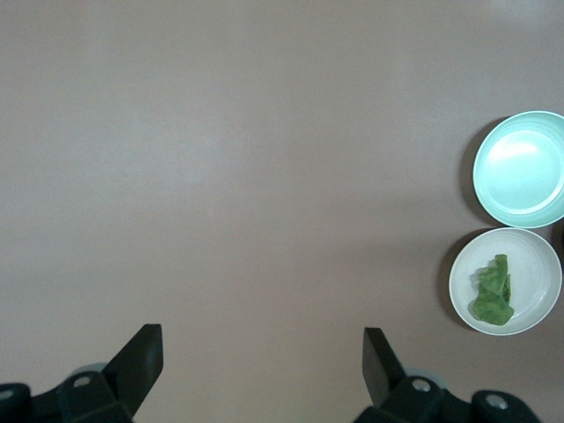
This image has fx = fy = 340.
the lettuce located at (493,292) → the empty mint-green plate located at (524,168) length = 0.223 metres
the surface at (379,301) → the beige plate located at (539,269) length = 0.294 metres
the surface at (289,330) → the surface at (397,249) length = 0.251 metres
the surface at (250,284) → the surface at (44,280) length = 0.388 metres
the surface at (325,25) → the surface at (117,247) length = 0.538 metres
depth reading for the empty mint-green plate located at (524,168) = 0.594 metres
